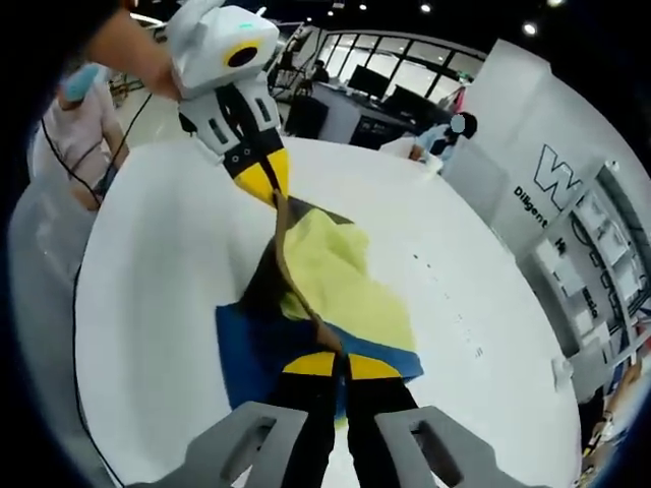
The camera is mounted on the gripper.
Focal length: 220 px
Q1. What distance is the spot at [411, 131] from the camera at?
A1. 2003 mm

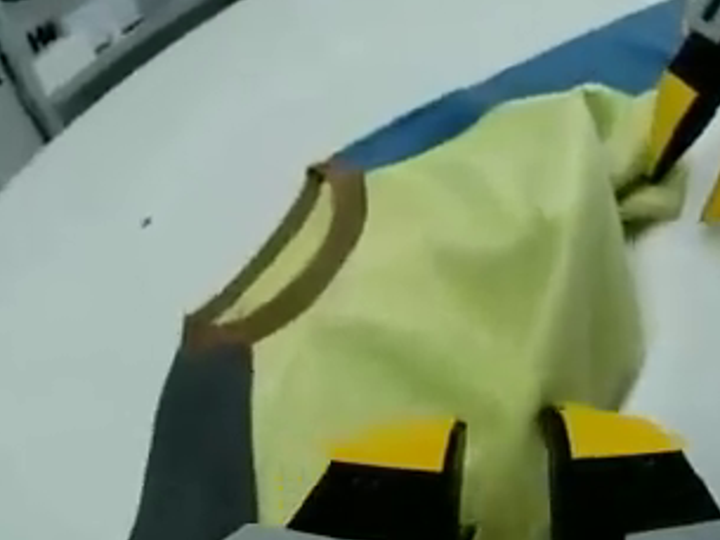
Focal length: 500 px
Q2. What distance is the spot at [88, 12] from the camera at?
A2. 1744 mm

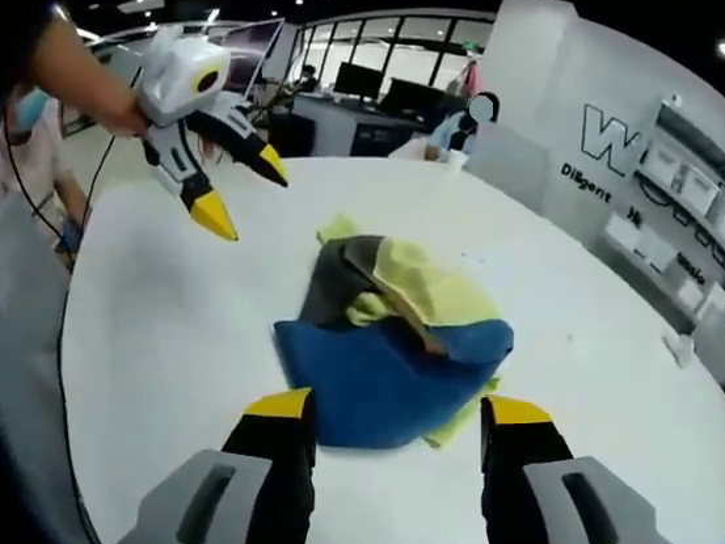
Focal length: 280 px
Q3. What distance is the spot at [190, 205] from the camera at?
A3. 193 mm

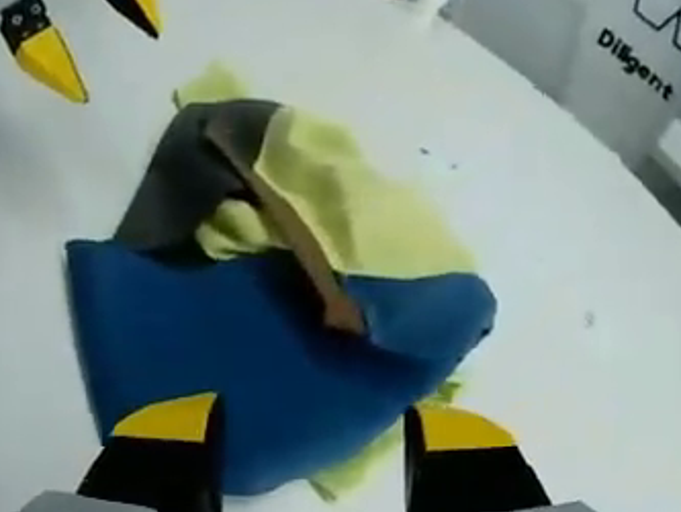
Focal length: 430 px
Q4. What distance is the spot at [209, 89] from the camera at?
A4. 315 mm

